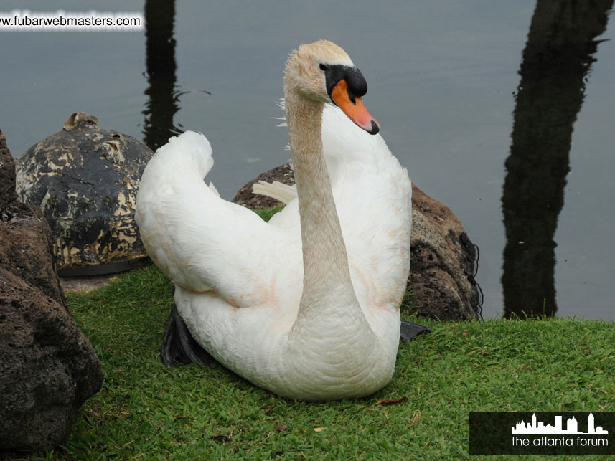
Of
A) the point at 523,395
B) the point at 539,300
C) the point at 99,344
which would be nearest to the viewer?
the point at 523,395

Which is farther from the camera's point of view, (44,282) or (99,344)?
(99,344)

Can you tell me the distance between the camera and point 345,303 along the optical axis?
12.4ft

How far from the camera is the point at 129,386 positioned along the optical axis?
4.06 metres

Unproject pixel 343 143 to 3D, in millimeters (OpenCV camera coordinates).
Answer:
(232, -566, 5151)

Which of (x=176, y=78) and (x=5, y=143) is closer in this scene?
(x=5, y=143)

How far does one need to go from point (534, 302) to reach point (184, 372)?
165 inches

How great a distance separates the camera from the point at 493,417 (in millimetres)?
3647

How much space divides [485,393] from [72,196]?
356cm

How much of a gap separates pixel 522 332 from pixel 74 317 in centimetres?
280

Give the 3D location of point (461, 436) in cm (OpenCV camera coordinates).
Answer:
(68, 91, 352)

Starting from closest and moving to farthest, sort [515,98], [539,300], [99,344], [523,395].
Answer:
1. [523,395]
2. [99,344]
3. [539,300]
4. [515,98]

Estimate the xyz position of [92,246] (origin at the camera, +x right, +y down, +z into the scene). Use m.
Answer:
(-1.63, 0.12, 6.03)

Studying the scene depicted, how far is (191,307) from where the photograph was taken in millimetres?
4485

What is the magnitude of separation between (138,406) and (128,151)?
118 inches

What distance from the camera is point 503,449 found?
3.42 meters

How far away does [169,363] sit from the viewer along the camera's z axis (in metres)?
4.38

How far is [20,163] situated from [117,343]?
236cm

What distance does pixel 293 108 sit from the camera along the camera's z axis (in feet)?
12.3

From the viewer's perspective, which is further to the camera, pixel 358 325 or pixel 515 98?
pixel 515 98

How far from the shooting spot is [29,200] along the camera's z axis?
6.02m

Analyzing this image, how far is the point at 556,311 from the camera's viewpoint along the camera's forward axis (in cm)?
724

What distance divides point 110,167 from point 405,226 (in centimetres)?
268
